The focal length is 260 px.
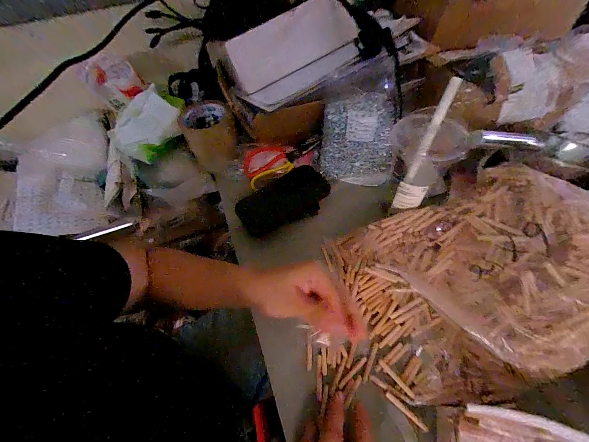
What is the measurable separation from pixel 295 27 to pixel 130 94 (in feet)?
1.078

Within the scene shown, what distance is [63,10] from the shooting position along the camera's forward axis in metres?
0.461

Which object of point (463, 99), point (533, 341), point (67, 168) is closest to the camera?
point (533, 341)

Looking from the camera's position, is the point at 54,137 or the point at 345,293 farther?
the point at 54,137

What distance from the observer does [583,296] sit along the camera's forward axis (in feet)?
0.877

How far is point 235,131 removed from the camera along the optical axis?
49.3 cm

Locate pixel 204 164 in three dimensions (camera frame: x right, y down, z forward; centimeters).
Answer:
(-18.0, -11.4, 52.1)

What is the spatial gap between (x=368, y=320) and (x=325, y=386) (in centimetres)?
9.8

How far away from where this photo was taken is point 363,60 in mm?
443

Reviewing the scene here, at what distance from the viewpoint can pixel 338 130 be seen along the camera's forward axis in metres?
0.431

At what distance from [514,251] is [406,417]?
0.231 m

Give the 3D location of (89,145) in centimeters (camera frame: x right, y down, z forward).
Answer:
(-41.5, -15.3, 52.3)

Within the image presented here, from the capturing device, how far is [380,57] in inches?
17.44

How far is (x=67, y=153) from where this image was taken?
51.6 centimetres

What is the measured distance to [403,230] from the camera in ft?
1.241

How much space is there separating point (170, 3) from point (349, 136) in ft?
1.318

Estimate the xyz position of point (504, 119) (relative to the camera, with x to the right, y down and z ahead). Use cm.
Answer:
(33.1, -16.0, 40.7)

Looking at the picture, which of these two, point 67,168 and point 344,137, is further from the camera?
point 67,168

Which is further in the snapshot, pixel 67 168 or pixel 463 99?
pixel 67 168

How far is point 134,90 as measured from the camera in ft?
1.587

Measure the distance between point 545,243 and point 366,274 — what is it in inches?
8.00

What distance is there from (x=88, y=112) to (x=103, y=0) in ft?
0.637

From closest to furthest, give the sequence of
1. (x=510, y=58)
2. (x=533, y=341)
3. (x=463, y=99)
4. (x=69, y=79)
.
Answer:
1. (x=533, y=341)
2. (x=510, y=58)
3. (x=463, y=99)
4. (x=69, y=79)
